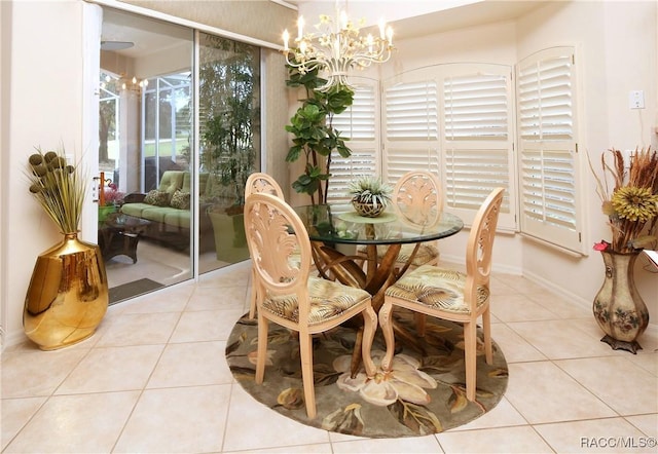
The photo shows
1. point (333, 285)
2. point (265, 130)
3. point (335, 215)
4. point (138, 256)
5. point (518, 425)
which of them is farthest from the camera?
point (265, 130)

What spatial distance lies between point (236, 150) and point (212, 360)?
2.42m

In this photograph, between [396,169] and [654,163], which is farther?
[396,169]

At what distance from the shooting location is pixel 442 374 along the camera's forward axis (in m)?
2.04

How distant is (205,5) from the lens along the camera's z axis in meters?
3.38

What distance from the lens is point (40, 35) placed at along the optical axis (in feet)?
7.96

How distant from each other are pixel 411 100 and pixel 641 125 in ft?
7.21

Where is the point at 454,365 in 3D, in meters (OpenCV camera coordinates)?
(0.73, 0.80, 2.13)

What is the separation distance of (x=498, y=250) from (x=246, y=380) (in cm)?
303

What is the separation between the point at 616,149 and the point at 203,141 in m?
3.41

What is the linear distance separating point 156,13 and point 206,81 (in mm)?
696

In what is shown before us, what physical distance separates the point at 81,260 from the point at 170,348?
0.80 meters

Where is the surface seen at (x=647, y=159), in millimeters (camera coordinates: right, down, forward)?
(1882, -398, 2180)

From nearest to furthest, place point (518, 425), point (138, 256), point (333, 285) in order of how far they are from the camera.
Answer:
1. point (518, 425)
2. point (333, 285)
3. point (138, 256)

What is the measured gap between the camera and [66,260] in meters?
2.29

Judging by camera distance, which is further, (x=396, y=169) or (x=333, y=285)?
(x=396, y=169)

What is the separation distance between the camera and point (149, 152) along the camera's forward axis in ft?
10.6

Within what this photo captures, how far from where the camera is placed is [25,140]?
2367 mm

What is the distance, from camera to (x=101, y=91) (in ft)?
9.37

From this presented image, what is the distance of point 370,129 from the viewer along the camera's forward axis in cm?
440

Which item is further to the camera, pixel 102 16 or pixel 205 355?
pixel 102 16

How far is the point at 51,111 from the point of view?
250cm

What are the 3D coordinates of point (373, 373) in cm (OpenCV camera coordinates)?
(24, 79, 199)
